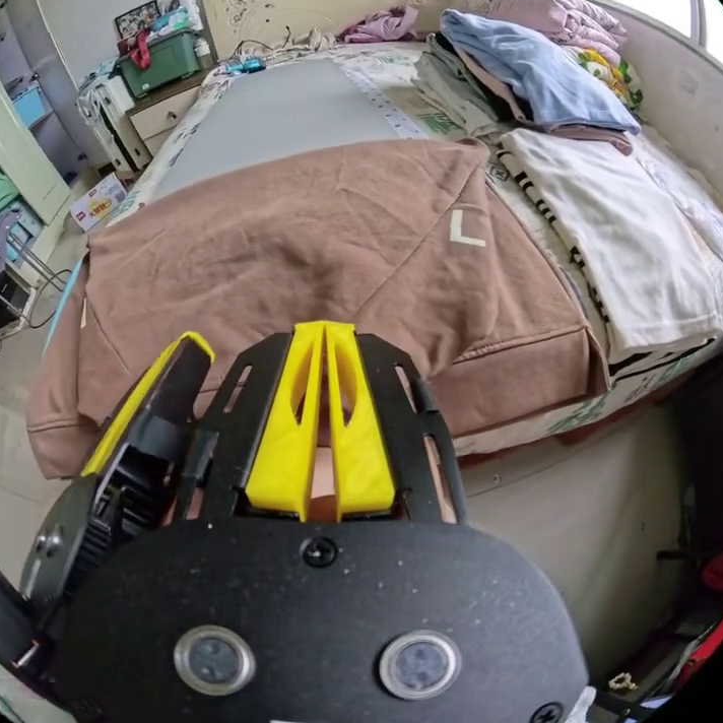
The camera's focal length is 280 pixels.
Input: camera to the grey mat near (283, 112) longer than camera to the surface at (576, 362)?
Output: yes
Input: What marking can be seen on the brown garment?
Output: It has a pale mark shaped like the letter L.
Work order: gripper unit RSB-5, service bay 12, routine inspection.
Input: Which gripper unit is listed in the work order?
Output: RSB-5
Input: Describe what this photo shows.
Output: A black gripper with yellow fingers is in front of a bed with a brown garment spread across its near edge. Stacks of folded clothes sit on the right side of the bed, and a flat grey sheet lies beyond the brown garment. In the background there is a bedside cabinet with a green container on top.
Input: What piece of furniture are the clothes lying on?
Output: A bed
